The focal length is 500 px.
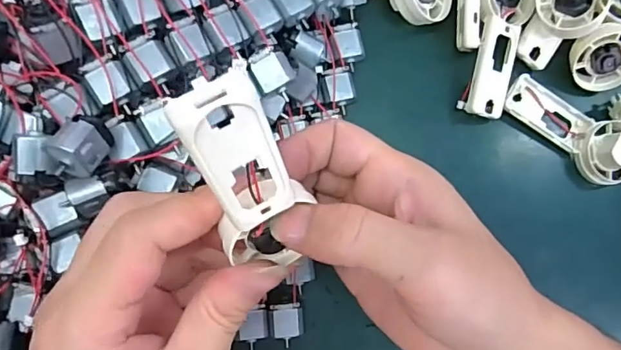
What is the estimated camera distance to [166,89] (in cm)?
25.0

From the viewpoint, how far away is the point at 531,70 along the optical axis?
31.0 cm

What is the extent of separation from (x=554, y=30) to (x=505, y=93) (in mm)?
45

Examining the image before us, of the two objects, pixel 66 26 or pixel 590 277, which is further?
pixel 590 277

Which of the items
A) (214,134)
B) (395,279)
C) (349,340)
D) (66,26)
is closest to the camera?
(214,134)

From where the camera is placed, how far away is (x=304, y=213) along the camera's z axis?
0.599 feet

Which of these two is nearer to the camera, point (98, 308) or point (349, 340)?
point (98, 308)

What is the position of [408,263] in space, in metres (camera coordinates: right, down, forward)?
(0.033, 0.030, 0.164)

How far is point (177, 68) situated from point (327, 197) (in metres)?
0.093

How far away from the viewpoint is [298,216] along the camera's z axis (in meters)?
0.183

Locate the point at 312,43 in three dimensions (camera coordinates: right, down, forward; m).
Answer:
(0.002, -0.070, 0.280)

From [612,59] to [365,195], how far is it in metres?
0.194

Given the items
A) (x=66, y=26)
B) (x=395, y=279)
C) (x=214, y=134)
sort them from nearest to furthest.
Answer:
(x=214, y=134)
(x=395, y=279)
(x=66, y=26)

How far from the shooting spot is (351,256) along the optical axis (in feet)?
0.557

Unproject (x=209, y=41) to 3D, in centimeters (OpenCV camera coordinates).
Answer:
(-4.8, -6.4, 25.6)

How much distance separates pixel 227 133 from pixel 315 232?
0.169 feet

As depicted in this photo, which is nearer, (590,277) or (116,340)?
(116,340)

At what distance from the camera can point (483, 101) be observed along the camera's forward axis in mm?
296

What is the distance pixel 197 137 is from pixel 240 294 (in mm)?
73

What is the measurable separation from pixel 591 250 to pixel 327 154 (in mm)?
216

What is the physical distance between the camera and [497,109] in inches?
11.83

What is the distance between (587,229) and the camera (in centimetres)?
31.5

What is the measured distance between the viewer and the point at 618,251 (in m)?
0.307
